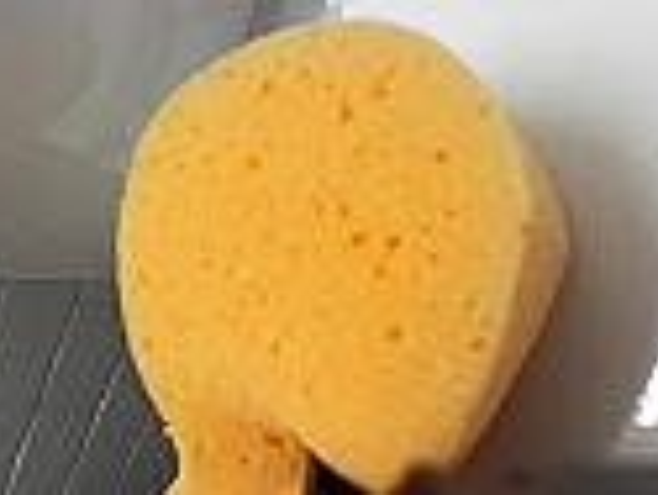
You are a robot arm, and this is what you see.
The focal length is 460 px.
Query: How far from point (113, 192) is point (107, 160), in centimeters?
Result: 2.2
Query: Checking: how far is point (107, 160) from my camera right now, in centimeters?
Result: 26.9
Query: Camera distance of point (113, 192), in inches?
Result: 11.0
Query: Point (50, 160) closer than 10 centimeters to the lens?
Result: No.
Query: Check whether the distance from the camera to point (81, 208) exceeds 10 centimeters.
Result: Yes.
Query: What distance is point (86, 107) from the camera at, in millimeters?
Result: 250
